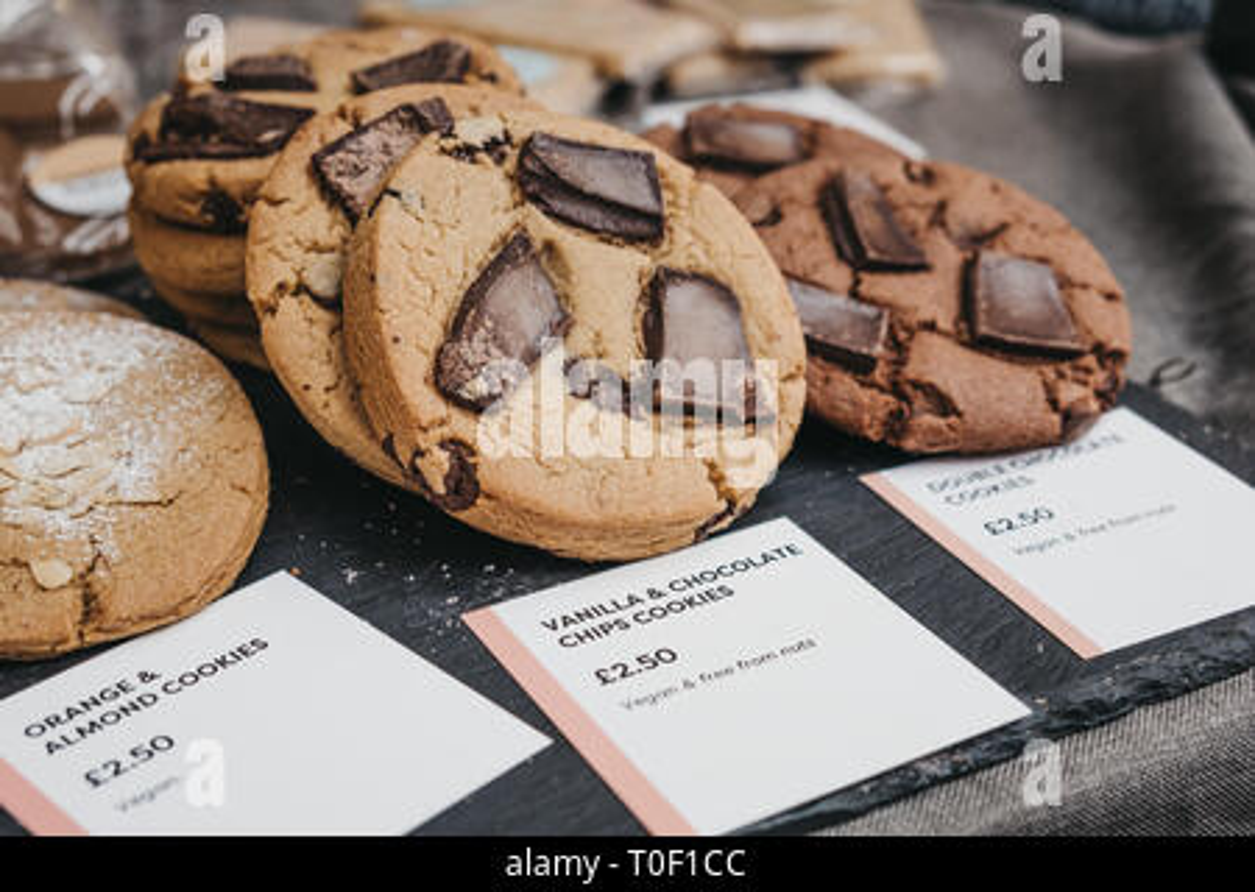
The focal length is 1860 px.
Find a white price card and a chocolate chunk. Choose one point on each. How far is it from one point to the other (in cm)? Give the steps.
White price card: at (740, 678), depth: about 32.9 cm
Chocolate chunk: at (500, 327), depth: about 34.5 cm
Gap across the image: about 7.7 cm
Depth gap = 34.5 - 32.9 = 1.6 cm
Straight-line distance = sqrt(gap across the image^2 + depth gap^2) = sqrt(7.7^2 + 1.6^2) = 7.9 cm
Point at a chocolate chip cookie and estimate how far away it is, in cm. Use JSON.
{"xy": [573, 335], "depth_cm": 35.5}
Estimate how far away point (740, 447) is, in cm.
36.1
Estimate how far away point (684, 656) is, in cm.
33.4
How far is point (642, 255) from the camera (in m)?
0.370
